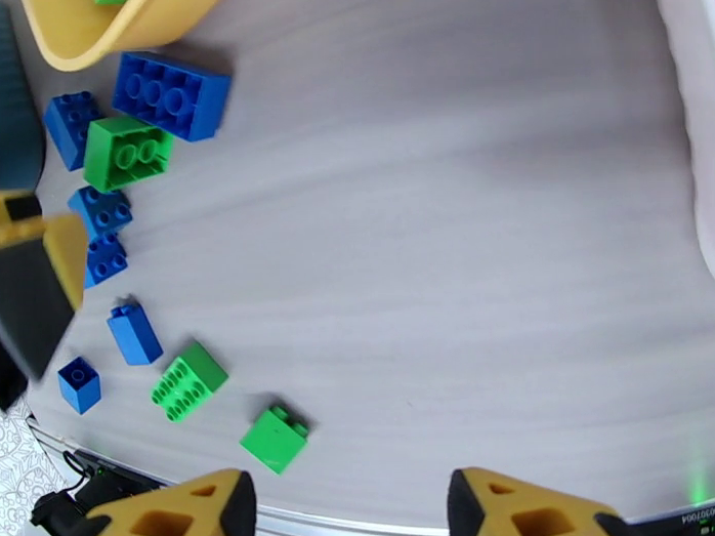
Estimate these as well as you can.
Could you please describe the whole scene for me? Several blue and green toy building bricks lie on a pale grey surface, mostly towards the left side. Part of a yellow container shows at the top left, and yellow and black gripper fingers appear along the bottom edge. Much of the middle and right of the surface is empty.
What side-to-side motion aligns the claw with the point at (x=705, y=156)? Answer in cm. Estimate: 13.5 centimeters to the right.
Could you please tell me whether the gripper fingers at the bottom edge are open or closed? Open, with a gap between them
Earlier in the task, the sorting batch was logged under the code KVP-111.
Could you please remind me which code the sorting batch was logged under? The sorting batch was logged under the code KVP-111.
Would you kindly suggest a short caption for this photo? Toy bricks scattered on a pale surface
